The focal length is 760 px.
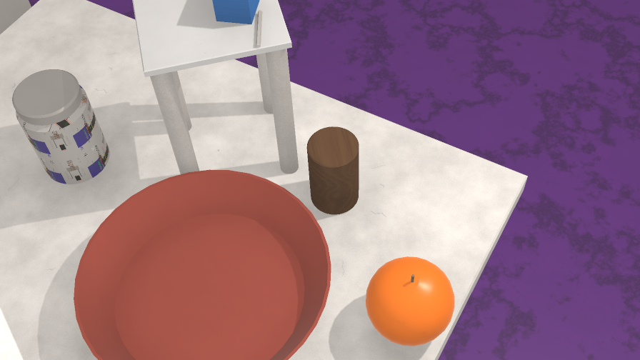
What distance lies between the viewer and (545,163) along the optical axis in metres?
1.736

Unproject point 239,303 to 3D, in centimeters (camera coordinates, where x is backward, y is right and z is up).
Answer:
(-73.2, -7.8, -12.0)

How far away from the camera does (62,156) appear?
0.783 meters

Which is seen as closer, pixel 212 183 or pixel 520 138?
pixel 212 183

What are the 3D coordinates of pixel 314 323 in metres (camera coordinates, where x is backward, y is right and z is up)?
(-0.672, -0.005, -0.127)

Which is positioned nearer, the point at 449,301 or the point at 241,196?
the point at 449,301

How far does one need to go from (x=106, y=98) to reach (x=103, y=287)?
0.268 meters

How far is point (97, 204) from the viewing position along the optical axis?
812 millimetres

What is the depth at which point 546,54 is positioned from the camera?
6.362 ft

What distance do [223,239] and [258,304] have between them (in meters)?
0.085

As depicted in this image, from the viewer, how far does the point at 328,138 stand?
0.746 metres

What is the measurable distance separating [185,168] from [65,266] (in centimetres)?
15.6

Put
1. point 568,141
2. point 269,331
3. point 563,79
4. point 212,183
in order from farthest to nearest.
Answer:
point 563,79 > point 568,141 > point 212,183 > point 269,331

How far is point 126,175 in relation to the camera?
834 mm

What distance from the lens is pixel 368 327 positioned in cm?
71.7

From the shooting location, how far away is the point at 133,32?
969 mm

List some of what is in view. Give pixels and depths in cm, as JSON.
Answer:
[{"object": "cylinder", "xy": [333, 169], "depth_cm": 72.9}, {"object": "jar", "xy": [61, 126], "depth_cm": 75.3}]

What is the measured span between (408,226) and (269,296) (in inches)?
6.37
